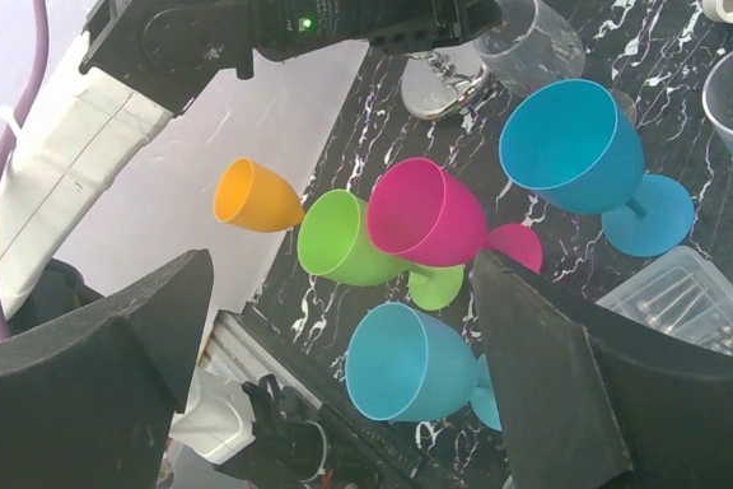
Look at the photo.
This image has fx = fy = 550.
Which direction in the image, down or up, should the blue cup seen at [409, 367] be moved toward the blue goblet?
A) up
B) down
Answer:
A)
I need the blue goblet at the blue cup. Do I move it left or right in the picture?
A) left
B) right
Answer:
A)
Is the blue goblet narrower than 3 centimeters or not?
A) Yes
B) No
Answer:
B)
